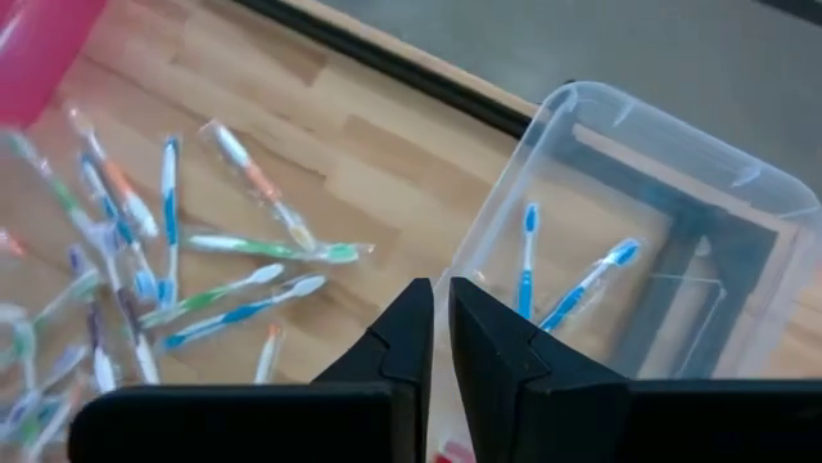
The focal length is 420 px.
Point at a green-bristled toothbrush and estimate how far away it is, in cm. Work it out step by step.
Position in the image: (193, 304)
Opposite edges: (142, 324), (283, 267)
Span in pixels = √((283 − 142)² + (324 − 267)²) = 152 px
Real span ≈ 15.5 cm
Distance from the camera = focal length × real span ÷ span in pixels = 420 × 15.5 ÷ 152 = 42.8 cm
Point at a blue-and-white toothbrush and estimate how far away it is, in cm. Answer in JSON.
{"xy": [620, 256], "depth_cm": 39.2}
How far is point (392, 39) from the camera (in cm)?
44.2
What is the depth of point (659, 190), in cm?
40.2
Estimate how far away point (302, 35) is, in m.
0.459
